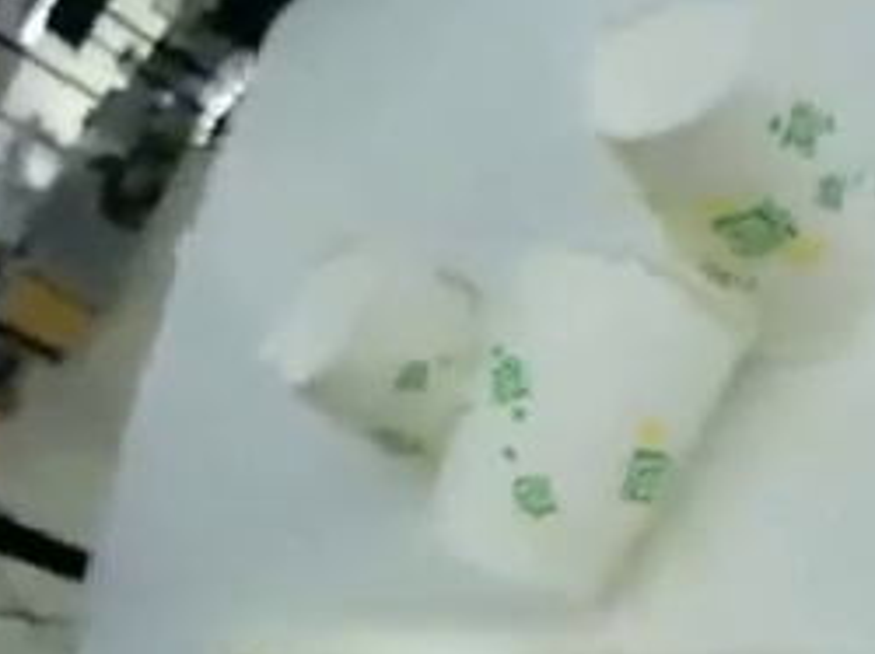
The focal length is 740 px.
A crop window is centered on the paper cup at (603, 375). To re-center it on the white cup at (768, 187), which way should it slide, left or right?
right
If the paper cup at (603, 375) and the white cup at (768, 187) swapped places, which way would the white cup at (768, 187) have to move across the image, left or right?
left
If the gripper ignored the item closer to the image's top edge, which of the paper cup at (603, 375) or the white cup at (768, 187) would it pick?
the paper cup
